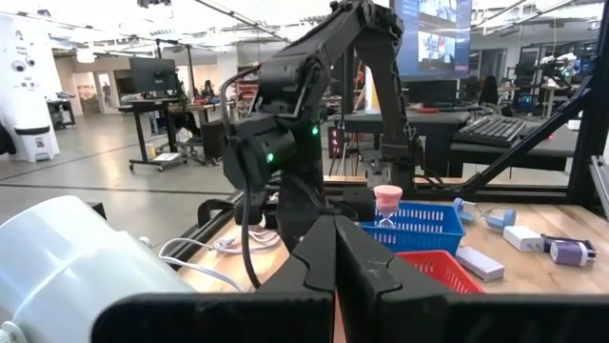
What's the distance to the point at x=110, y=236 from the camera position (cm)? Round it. 26
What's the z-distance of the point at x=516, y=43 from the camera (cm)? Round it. 421
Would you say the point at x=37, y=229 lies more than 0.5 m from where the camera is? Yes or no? no
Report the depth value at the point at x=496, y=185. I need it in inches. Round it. 29
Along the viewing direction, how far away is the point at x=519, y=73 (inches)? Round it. 168
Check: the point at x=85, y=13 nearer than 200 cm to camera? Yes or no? no
